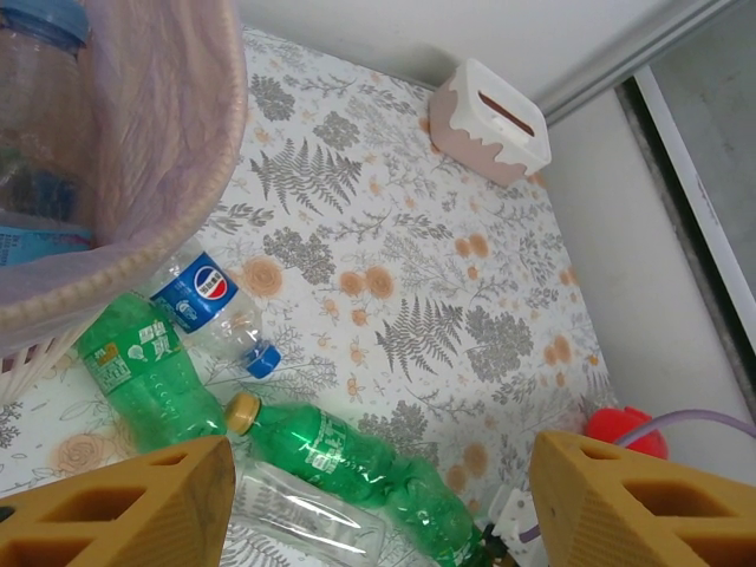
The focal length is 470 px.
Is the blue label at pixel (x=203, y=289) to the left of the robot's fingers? yep
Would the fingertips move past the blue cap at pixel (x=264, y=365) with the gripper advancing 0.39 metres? yep
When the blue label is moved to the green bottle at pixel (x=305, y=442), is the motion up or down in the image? down
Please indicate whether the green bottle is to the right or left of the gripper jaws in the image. left
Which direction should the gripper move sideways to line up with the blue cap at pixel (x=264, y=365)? left
